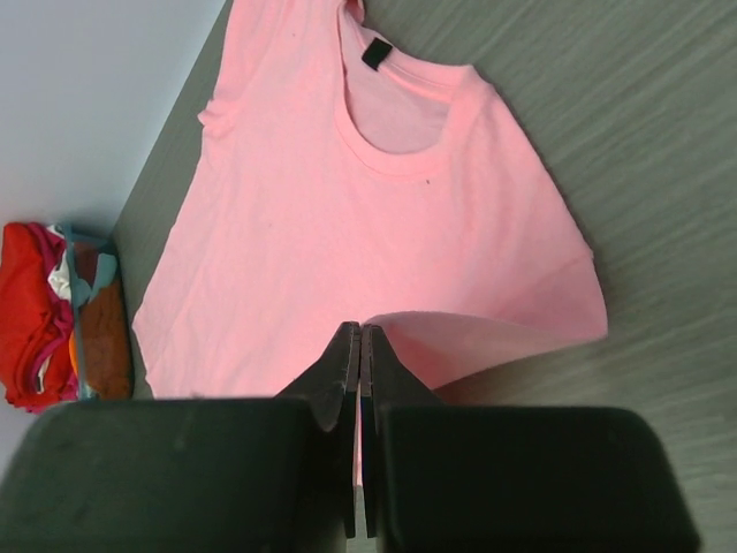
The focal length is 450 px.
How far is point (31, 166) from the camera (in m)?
0.669
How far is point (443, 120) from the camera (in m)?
0.295
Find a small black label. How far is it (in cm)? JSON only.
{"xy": [380, 48], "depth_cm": 31.0}
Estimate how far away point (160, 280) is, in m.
0.652
